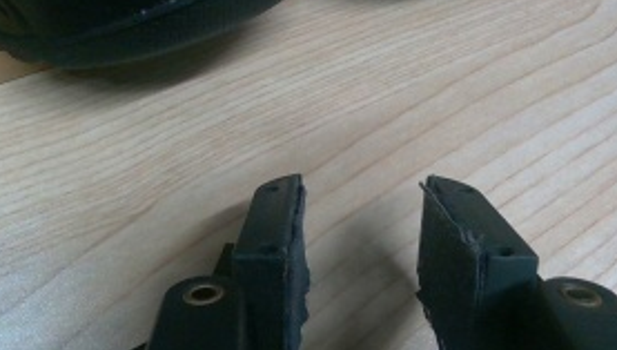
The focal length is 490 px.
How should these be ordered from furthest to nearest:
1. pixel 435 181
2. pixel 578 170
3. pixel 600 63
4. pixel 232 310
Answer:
pixel 600 63 → pixel 578 170 → pixel 435 181 → pixel 232 310

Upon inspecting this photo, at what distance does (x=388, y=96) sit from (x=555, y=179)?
5.1 cm

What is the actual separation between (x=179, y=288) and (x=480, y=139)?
96 mm

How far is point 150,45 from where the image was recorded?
10.4 centimetres

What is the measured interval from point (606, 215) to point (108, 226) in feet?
0.416

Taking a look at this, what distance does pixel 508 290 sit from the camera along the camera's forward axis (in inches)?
2.77

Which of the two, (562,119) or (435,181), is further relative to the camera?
(562,119)

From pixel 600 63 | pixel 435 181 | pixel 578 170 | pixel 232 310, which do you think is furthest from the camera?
pixel 600 63

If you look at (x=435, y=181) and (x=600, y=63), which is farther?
(x=600, y=63)

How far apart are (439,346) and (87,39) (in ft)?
0.313

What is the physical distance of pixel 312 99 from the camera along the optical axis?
13.5cm

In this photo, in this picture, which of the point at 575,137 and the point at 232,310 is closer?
the point at 232,310

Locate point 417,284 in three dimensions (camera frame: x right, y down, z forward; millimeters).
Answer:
(26, 26, 111)

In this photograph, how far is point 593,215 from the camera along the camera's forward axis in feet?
0.415

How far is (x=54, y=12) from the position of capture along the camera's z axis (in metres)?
0.097

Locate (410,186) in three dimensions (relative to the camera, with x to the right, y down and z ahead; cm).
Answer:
(2.6, 0.3, 12.5)

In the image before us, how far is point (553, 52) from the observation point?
0.155m

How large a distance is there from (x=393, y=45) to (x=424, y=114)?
2.6 centimetres

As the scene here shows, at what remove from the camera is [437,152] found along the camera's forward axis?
0.429ft

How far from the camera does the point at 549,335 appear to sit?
63 millimetres

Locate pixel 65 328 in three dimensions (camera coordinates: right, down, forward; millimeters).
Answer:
(-50, 32, 98)

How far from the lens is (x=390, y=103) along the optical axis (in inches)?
5.40

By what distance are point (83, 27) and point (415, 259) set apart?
0.087 meters
